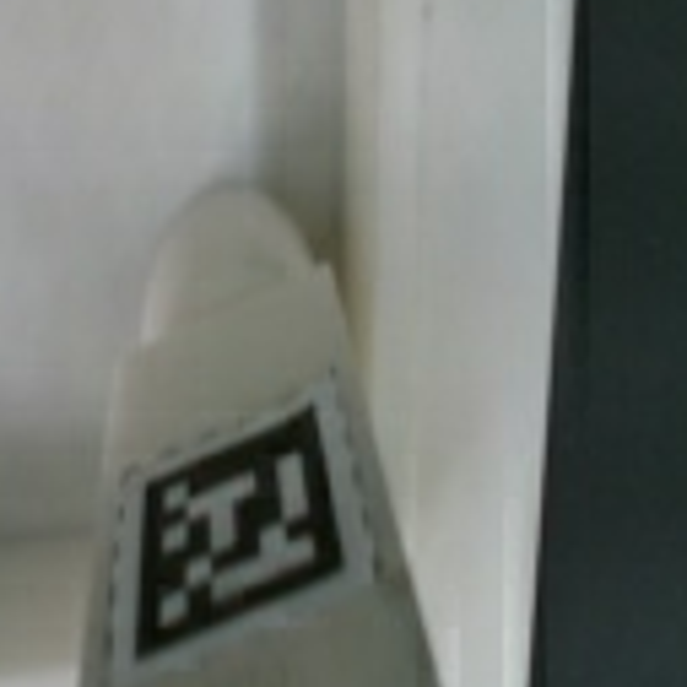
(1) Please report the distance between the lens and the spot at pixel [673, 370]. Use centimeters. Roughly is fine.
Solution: Approx. 17 centimeters.
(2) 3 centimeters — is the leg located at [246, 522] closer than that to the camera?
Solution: No.
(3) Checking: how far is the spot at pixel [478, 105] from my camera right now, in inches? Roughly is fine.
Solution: Approx. 5 inches.
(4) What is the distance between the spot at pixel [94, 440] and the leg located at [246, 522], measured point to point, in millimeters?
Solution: Approx. 70 millimeters.
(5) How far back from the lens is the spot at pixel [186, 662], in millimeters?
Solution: Approx. 75 millimeters.
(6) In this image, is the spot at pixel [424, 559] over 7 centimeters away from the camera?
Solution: Yes.
